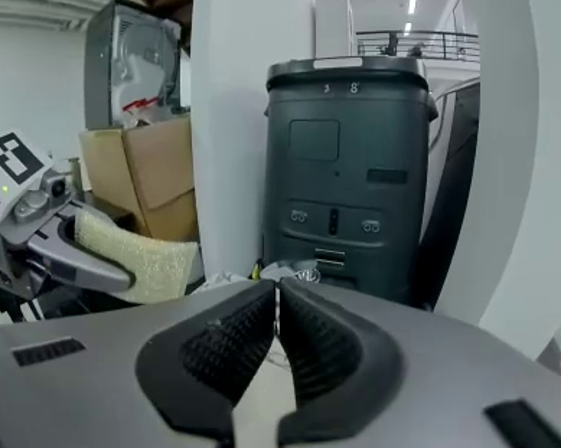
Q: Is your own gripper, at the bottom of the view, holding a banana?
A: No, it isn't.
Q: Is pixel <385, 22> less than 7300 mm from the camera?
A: Yep
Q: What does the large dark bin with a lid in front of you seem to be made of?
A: Hard plastic
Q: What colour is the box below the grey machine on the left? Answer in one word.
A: Brown
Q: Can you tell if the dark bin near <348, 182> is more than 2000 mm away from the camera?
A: Nope
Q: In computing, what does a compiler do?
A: Translates source code into machine code
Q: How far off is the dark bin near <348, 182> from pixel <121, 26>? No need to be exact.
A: Somewhere around 1677 mm.
